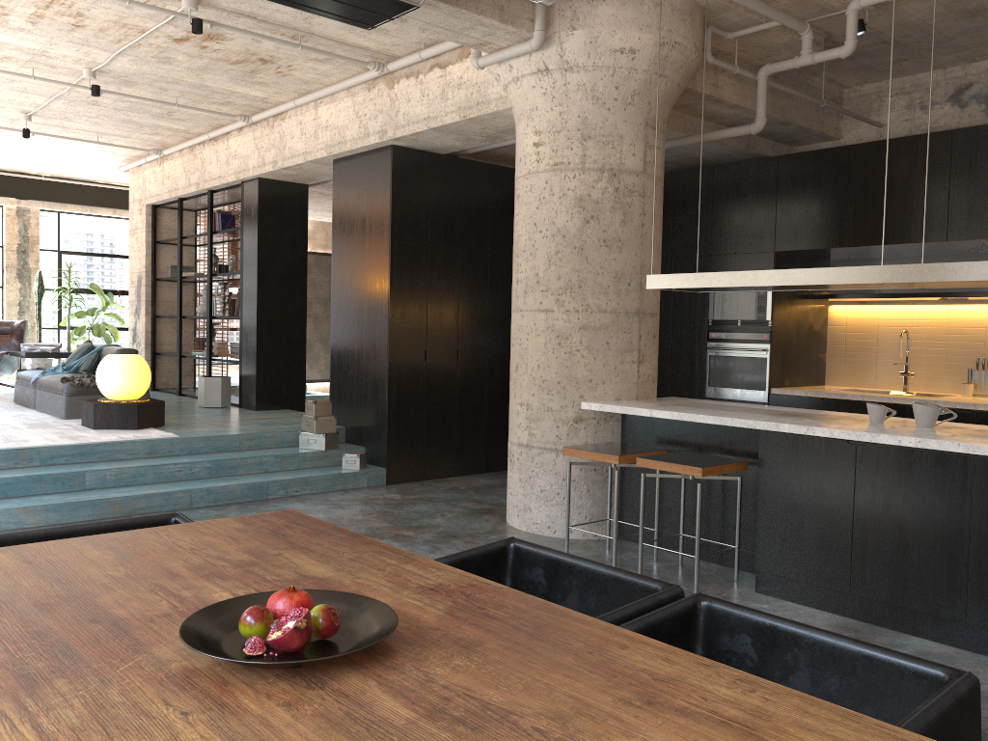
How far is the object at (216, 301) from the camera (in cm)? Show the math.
Edge pixels: (215, 283), (217, 316)
Physical size: about 42.9 cm
Size in pixels = sqrt((217 - 215)^2 + (316 - 283)^2) = 33 px
Focal length: about 860 px
Depth = focal length * physical size / size in pixels = 860 * 42.9 / 33 = 1118.0 cm
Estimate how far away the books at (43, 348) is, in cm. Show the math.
Edge pixels: (20, 347), (61, 347)
Physical size: about 49.2 cm
Size in pixels = 61 - 20 = 41 px
Depth = focal length * physical size / size in pixels = 860 * 49.2 / 41 = 1032.0 cm
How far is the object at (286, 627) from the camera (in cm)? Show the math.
Edge pixels: (267, 635), (311, 635)
Physical size: about 8.8 cm
Size in pixels = 311 - 267 = 44 px
Depth = focal length * physical size / size in pixels = 860 * 8.8 / 44 = 172.0 cm
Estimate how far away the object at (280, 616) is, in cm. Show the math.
Edge pixels: (238, 623), (311, 623)
Physical size: about 15.1 cm
Size in pixels = 311 - 238 = 73 px
Depth = focal length * physical size / size in pixels = 860 * 15.1 / 73 = 177.9 cm
